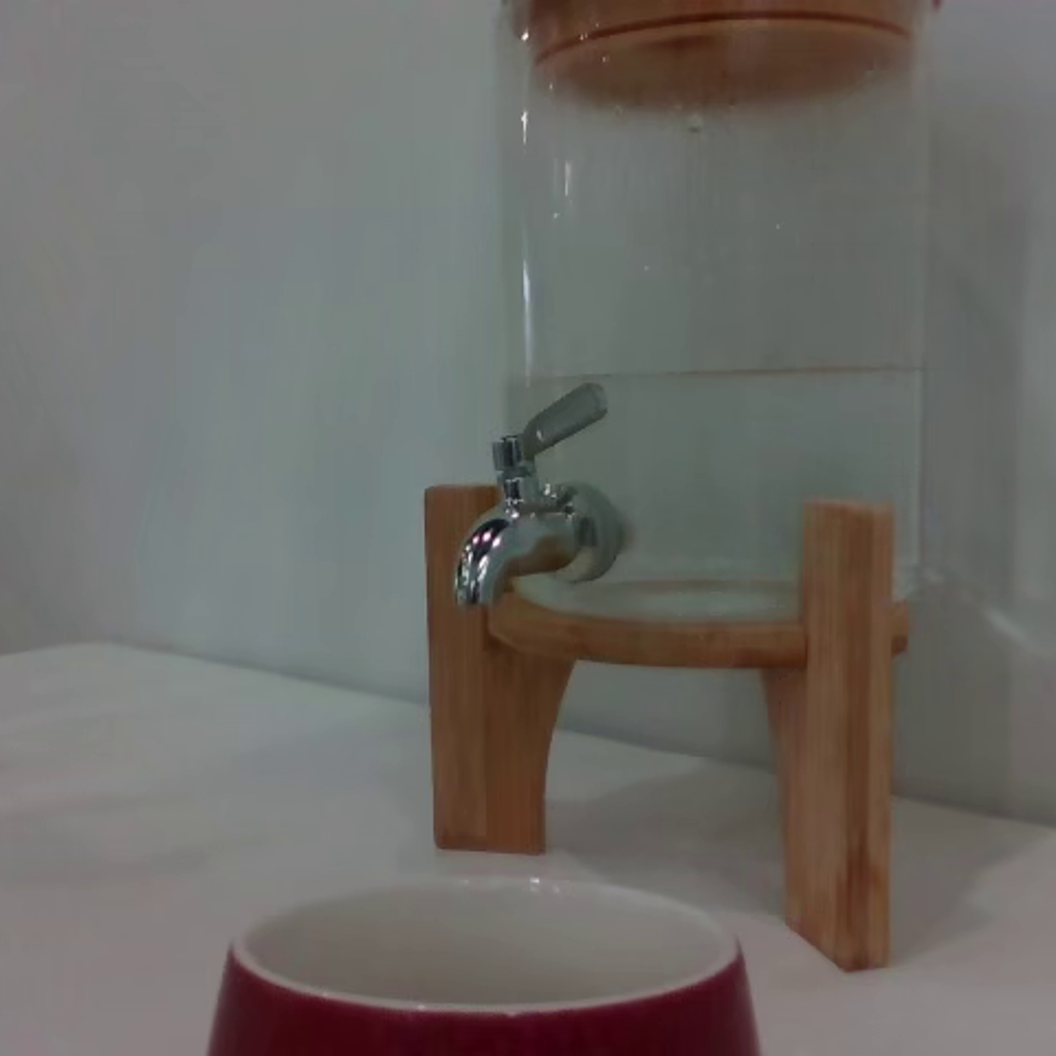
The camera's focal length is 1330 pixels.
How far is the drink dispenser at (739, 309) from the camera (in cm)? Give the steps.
Real size ≈ 14.1 cm
Endpoints: (508, 303), (919, 314)
Size in pixels = √((919 - 508)² + (314 - 303)²) = 411 px
Distance from the camera = focal length · real size / size in pixels = 1330 · 14.1 / 411 = 45.6 cm
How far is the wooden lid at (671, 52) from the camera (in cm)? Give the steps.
Real size ≈ 12.6 cm
Endpoints: (531, 52), (911, 52)
Size in pixels = 911 - 531 = 380 px
Distance from the camera = focal length · real size / size in pixels = 1330 · 12.6 / 380 = 44.1 cm
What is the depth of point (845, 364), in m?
0.437
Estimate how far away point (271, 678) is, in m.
0.870
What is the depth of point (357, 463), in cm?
79.8
